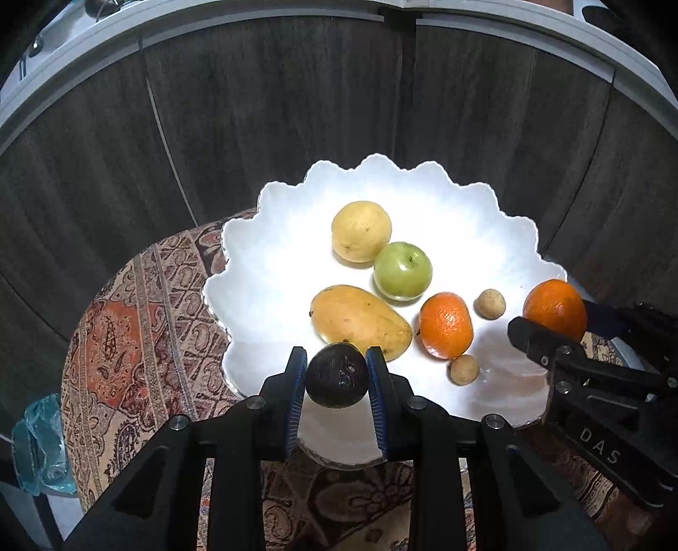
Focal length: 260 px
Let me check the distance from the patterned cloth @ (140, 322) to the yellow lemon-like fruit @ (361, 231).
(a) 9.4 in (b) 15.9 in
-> (a)
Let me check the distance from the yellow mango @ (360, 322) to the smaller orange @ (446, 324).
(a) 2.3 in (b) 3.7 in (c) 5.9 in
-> (a)
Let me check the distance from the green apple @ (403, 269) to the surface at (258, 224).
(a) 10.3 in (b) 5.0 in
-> (b)
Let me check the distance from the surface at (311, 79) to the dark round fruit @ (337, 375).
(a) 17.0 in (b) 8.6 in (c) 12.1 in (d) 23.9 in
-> (a)
